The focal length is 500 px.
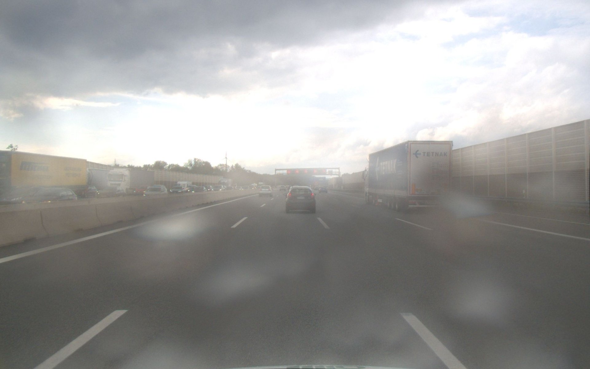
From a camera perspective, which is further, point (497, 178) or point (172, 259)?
point (497, 178)

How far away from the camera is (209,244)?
13.1 metres

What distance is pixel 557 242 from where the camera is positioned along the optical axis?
13811 millimetres

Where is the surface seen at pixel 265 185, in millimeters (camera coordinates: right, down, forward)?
(-4518, 505, 65325)

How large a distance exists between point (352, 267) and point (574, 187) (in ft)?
98.1

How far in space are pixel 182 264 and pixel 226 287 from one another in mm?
2399

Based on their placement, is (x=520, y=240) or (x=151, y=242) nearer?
(x=151, y=242)

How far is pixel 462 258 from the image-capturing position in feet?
34.4

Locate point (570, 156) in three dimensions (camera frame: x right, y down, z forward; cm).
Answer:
(1866, -162, 3426)

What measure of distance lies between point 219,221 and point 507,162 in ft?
104

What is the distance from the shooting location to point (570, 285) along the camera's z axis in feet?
25.6

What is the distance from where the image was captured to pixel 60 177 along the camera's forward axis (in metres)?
45.0

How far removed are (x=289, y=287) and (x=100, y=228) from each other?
39.6 ft

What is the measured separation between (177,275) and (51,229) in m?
7.86

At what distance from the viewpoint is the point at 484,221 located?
21400 mm

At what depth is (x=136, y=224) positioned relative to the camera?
61.5ft

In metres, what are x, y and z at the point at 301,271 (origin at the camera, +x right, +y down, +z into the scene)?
(0.03, 1.52, 8.84)

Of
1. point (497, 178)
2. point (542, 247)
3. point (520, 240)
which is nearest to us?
point (542, 247)

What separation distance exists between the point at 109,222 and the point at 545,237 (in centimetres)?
1508

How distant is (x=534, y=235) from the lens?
15.7 m

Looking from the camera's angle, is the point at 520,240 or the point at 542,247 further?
the point at 520,240

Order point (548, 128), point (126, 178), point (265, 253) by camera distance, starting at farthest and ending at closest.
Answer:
point (126, 178) → point (548, 128) → point (265, 253)

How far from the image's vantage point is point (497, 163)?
46339 millimetres
